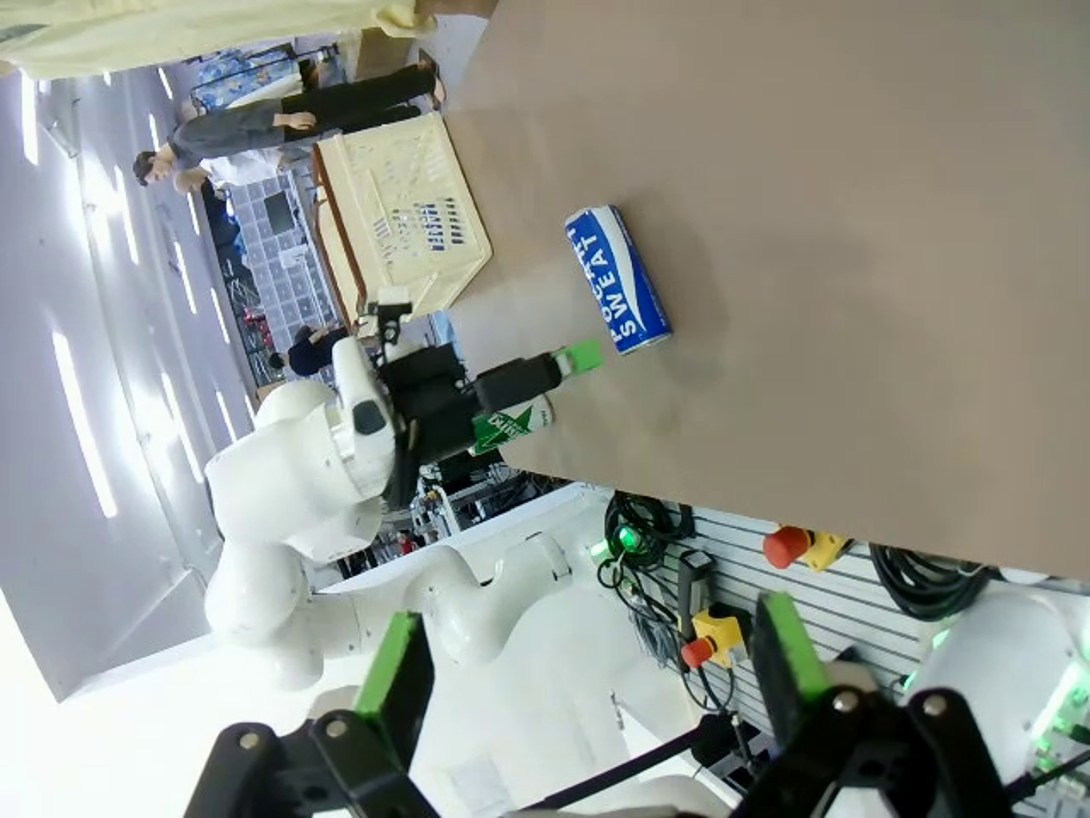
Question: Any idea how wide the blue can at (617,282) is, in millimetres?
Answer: 49 millimetres.

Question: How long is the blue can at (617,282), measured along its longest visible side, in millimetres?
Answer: 127 millimetres.

